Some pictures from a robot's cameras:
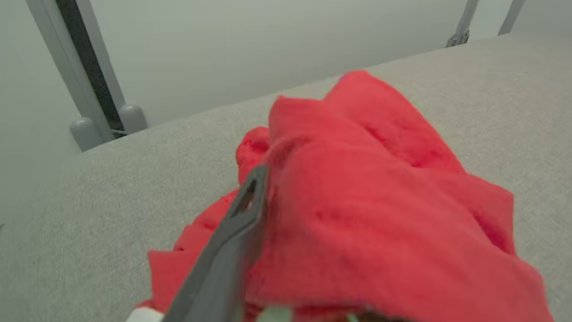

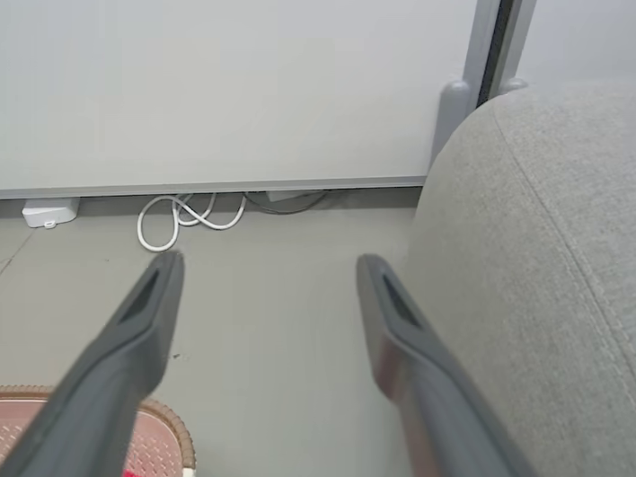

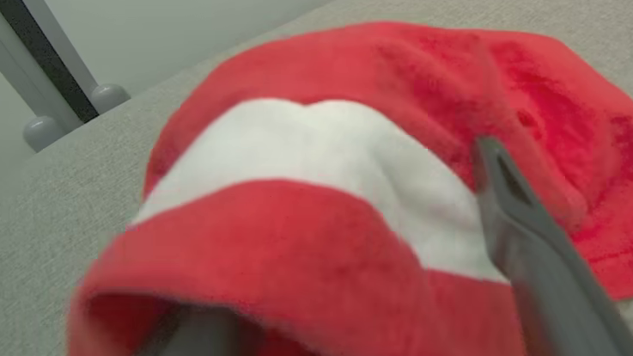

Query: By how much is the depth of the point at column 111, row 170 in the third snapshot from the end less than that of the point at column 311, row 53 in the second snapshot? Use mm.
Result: 333 millimeters
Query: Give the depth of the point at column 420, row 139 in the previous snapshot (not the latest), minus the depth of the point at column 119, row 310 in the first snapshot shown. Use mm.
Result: 528 millimeters
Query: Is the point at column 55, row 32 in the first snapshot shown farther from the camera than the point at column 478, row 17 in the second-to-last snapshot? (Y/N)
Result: N
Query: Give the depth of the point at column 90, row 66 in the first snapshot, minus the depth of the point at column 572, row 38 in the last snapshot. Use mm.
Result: 258 millimeters
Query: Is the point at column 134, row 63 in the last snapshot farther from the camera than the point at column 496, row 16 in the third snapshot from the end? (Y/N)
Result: N
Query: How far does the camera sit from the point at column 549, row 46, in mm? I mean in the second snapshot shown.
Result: 624 millimeters
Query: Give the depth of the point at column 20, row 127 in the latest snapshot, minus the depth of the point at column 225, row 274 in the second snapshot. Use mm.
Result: -143 millimeters
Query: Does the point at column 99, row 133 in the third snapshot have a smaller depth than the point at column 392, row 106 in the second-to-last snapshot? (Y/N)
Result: Y
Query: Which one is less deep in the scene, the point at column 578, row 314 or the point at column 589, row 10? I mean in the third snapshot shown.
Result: the point at column 578, row 314
